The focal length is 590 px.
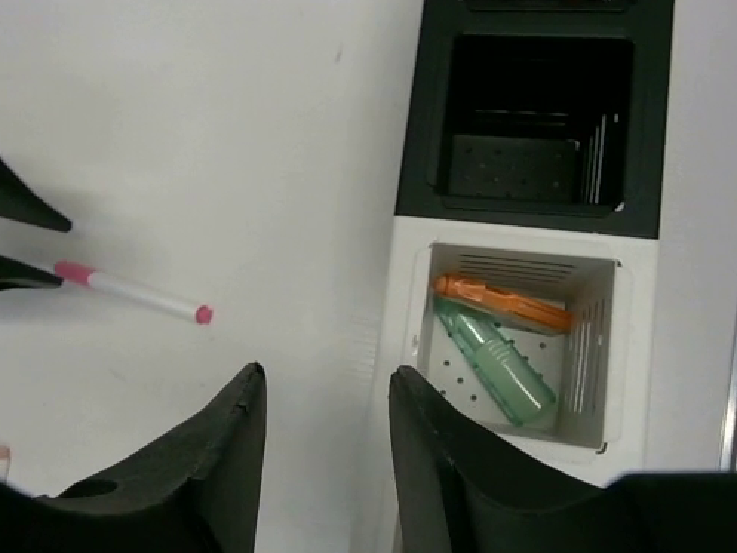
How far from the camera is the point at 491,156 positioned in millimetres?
358

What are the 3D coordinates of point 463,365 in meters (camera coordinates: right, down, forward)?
(0.054, 0.051, 0.338)

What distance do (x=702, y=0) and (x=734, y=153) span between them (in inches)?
4.14

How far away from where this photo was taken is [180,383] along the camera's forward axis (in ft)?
1.25

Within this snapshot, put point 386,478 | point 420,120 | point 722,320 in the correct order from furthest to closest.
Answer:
point 722,320
point 420,120
point 386,478

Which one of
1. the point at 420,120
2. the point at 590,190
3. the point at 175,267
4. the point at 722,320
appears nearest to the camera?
the point at 420,120

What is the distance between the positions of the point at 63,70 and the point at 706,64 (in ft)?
1.49

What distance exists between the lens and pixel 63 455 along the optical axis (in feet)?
1.25

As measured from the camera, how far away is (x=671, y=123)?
14.83 inches

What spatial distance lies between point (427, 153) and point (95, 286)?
269mm

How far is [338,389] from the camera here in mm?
368

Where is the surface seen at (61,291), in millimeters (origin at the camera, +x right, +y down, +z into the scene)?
(-220, 11, 405)

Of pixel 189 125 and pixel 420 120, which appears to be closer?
pixel 420 120

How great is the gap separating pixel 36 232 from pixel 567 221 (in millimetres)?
370

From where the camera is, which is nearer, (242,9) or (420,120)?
(420,120)

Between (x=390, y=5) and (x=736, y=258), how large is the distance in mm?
278

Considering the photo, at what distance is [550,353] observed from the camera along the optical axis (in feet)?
1.09

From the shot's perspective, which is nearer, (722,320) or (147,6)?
(722,320)

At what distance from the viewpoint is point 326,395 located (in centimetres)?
36.8

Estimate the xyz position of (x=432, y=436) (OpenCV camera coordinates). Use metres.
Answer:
(0.010, 0.027, 0.097)

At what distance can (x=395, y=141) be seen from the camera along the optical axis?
396 millimetres

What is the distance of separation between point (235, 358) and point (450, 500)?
12.67 inches

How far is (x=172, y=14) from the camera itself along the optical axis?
438 mm
